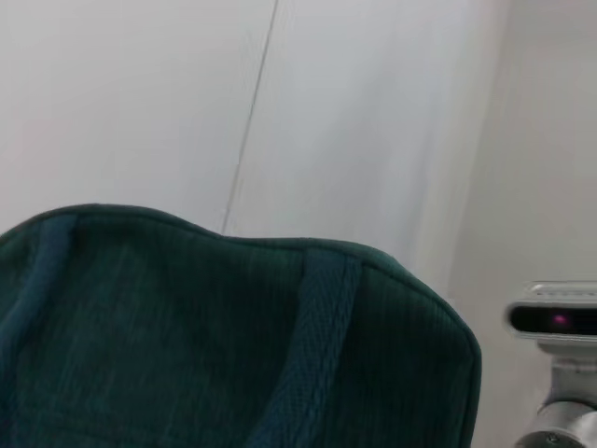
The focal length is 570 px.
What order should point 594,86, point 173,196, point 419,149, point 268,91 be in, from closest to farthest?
point 173,196 < point 268,91 < point 419,149 < point 594,86

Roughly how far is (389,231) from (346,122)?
31.4 cm

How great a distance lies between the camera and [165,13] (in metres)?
0.550

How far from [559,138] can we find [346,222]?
891 mm

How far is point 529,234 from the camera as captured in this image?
154.8cm

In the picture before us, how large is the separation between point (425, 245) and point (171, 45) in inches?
36.76

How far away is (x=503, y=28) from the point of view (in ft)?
5.367

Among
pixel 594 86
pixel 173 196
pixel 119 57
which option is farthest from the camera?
pixel 594 86

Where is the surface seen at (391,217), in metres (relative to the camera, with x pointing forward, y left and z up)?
(1.141, -0.199, 0.019)

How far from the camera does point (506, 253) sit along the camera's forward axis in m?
1.563

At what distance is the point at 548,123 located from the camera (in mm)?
1568

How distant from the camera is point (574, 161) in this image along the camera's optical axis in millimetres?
1530

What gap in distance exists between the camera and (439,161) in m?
1.344

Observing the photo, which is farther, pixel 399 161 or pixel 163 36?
pixel 399 161

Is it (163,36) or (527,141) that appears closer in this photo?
(163,36)

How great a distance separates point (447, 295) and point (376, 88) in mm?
816

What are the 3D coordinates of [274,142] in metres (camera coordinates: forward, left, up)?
(0.743, 0.023, 0.110)

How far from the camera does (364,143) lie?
3.196ft

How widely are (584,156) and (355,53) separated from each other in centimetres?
92.5

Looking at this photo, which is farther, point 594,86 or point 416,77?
point 594,86

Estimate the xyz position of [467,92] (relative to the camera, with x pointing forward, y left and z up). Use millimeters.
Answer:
(1441, -442, 337)

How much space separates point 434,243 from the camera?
4.641 ft

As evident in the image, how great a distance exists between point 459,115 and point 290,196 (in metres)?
0.781
